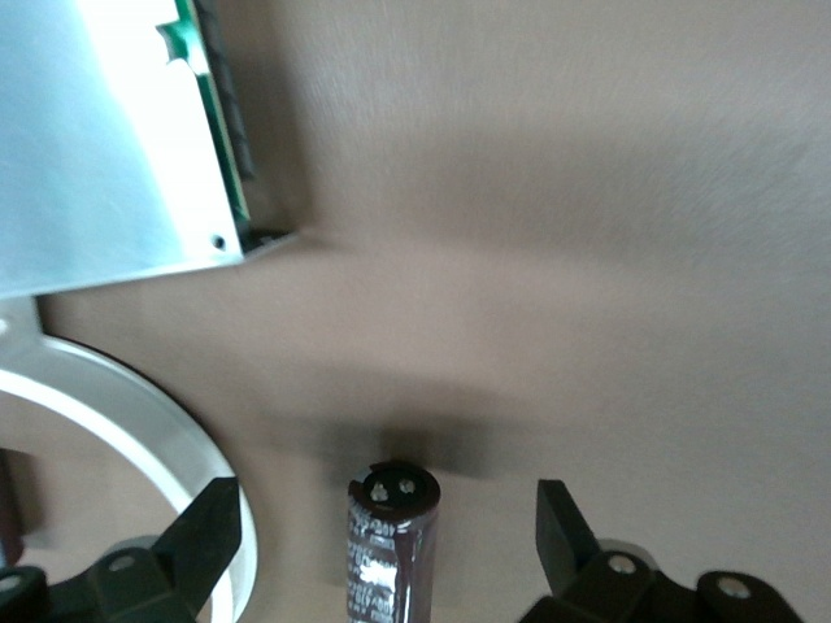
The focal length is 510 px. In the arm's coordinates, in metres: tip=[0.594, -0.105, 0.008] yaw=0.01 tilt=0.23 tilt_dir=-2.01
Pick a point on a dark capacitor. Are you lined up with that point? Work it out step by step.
Dark capacitor: at (391, 547)
Spot straight below the gripper: (388, 507)
Gap right in the image ≈ 0.003 m
Gap up in the image ≈ -0.004 m
Image right, in the arm's axes = (cos(yaw), sin(yaw)) = (cos(0.01), sin(0.01)) = (1.000, 0.010)
Image up, in the arm's axes = (-sin(yaw), cos(yaw)) = (-0.010, 1.000)
Move = gap right × image right + gap up × image up = 0.003 × (1.000, 0.010) + (-0.004) × (-0.010, 1.000) = (0.003, -0.004) m
New position = tip + move = (0.594, -0.105) + (0.003, -0.004) = (0.597, -0.109) m
Distance to move = √(0.003² + (-0.004)²) = 0.005 m
Lined up (within 0.02 m)? 0.005 < 0.02, so yes
